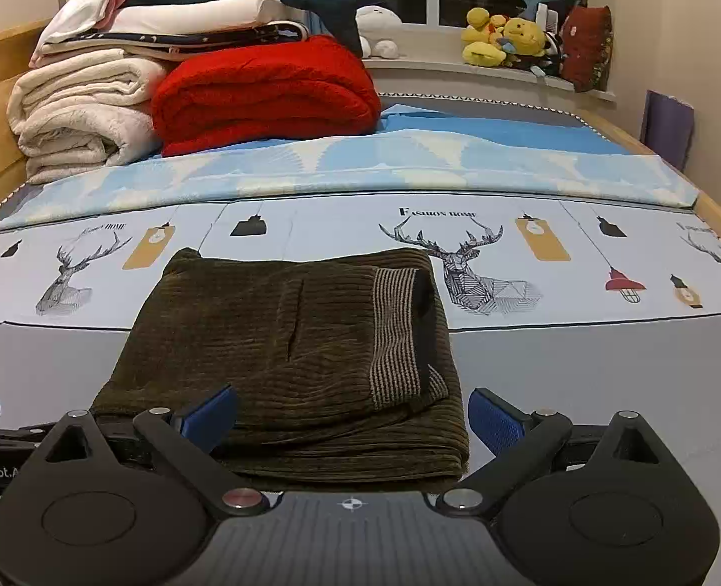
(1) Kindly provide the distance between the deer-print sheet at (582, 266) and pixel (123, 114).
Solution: Straight line: 1061 mm.
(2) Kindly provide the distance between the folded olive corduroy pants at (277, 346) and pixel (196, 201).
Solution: Straight line: 465 mm.
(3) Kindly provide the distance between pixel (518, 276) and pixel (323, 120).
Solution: Straight line: 600 mm.
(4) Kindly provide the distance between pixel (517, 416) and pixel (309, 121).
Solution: Straight line: 861 mm.
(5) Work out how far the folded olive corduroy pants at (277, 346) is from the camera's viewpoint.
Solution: Roughly 304 mm from the viewpoint.
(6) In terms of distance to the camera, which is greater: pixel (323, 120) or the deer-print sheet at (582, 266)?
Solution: That would be pixel (323, 120).
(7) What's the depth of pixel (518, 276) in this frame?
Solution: It's 455 mm away.
